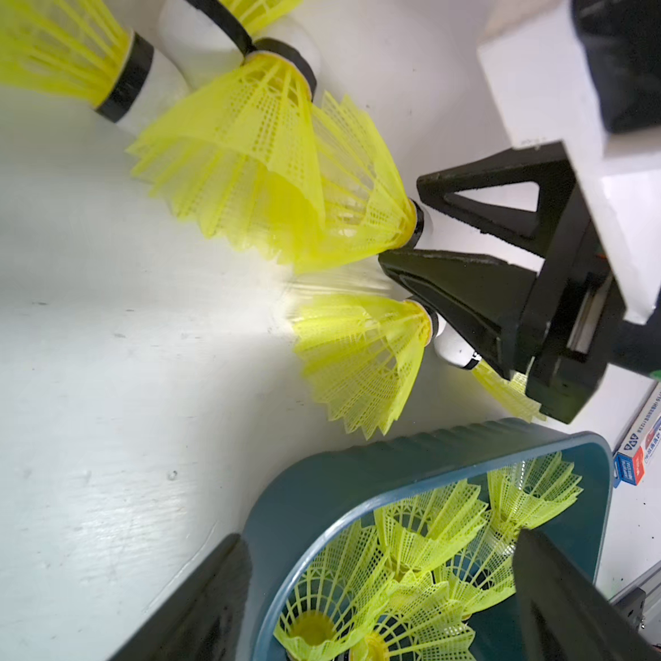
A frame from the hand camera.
<question>Measured only along the gripper's pointing direction, how far away from the fingertips is the shuttlecock located at (x=83, y=38)?</question>
<answer>68 mm</answer>
<question>gripper pushed 400 mm where it points... still short of the box located at (x=637, y=448)? Answer yes or no.</question>
<answer>No</answer>
<question>vertical offset of the shuttlecock located at (x=83, y=38) from the tool axis in the tool frame?</question>
<answer>109 mm up</answer>
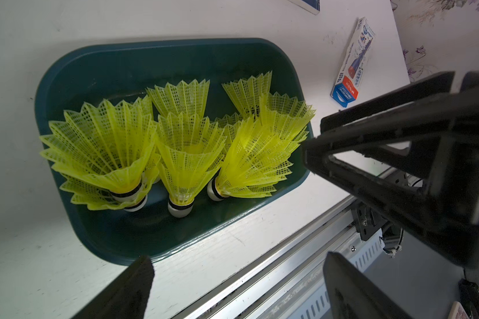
<question>Measured only along the gripper's pointing direction, how far away from the fingertips is the yellow-green shuttlecock located at (x=191, y=131)?</question>
<answer>123 mm</answer>
<question>vertical offset of the yellow-green shuttlecock located at (x=191, y=131) from the tool axis in the tool frame?</question>
<answer>18 mm up</answer>
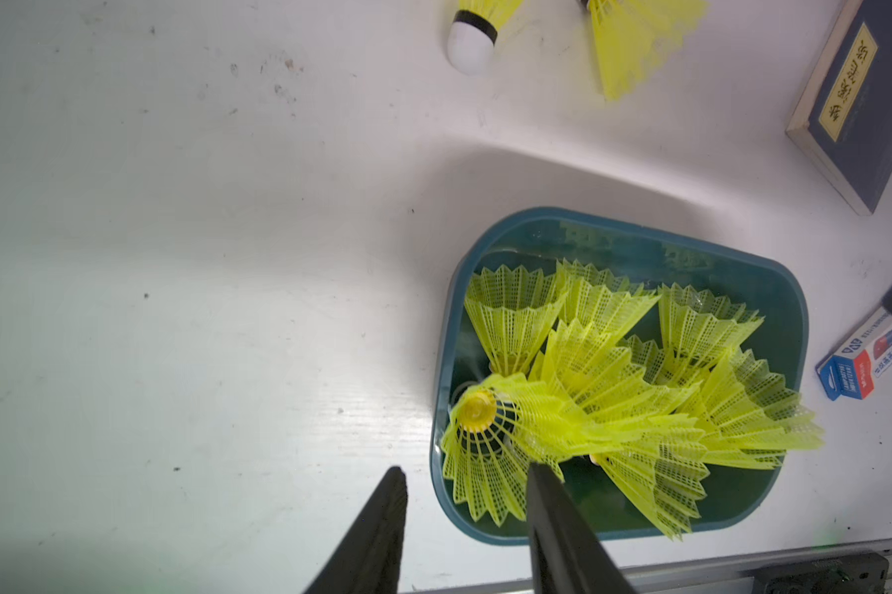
<question>Measured only along the gripper's pointing direction, how far away from the fingertips is the navy book located at (x=862, y=121)?</question>
<answer>263 mm</answer>
<question>vertical offset of the navy book located at (x=862, y=121) from the tool axis in the tool frame?</question>
<answer>81 mm up</answer>
